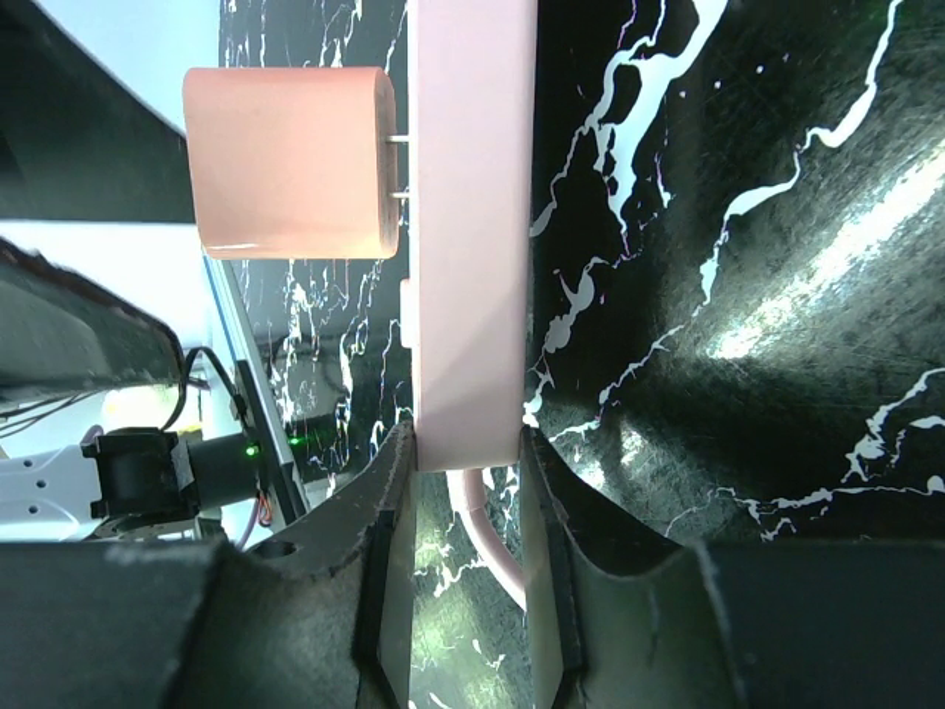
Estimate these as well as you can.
Q: Is the separation between the strip at pixel [470, 220] and the tool tip below 10 centimeters?
A: yes
